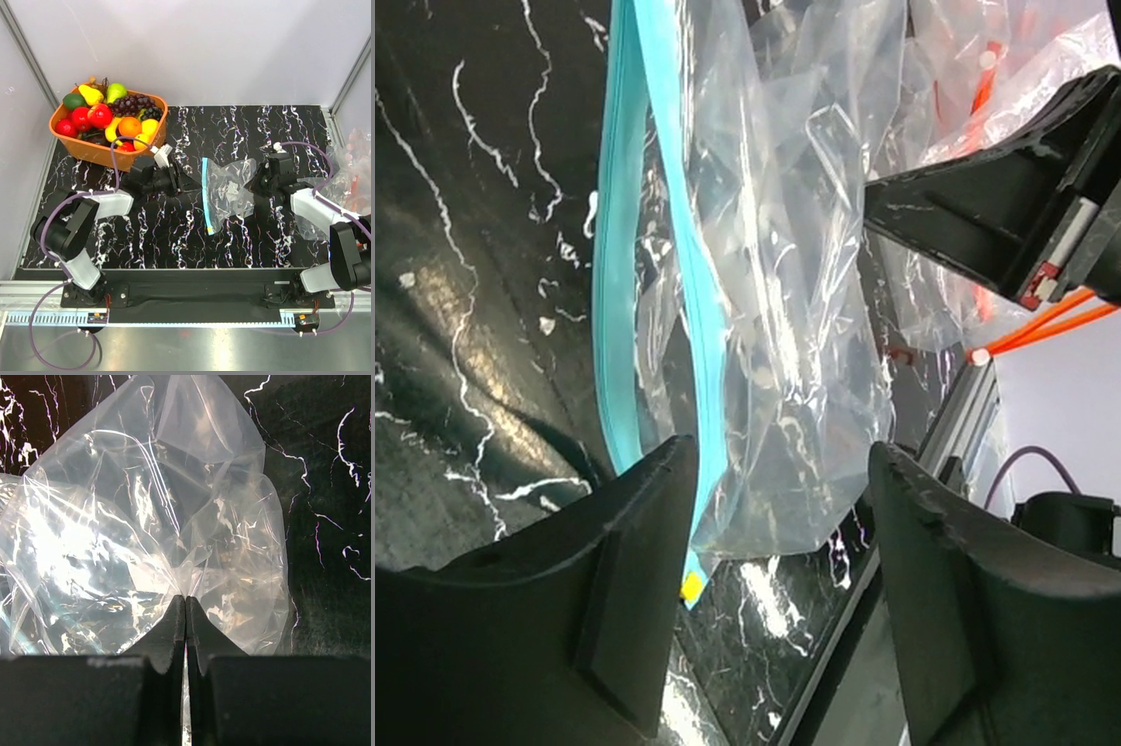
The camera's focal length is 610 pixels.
What distance separates the spot at <594, 661> from the camera? Give it in cm. Leave out the unit.
8
Find the depth of the spot at <921, 144>. Give it in cm. Leave out the unit.
52
Report the point-to-point distance between the spot at <478, 558> and the spot at <402, 329>. Give it in cm. Leave out the unit.
13
Straight-line distance, the spot at <585, 123> to the spot at <921, 144>? Give it in cm. Leave out the unit.
37
is the spot at <523, 305> nearer to camera compared to the spot at <402, 329>
Return a boolean.
False
Camera distance of the spot at <585, 123>? Give it in cm. Leave out the unit.
24
What's the distance to the spot at <478, 558> from the camera position? Give it in cm. Leave out the unit.
8
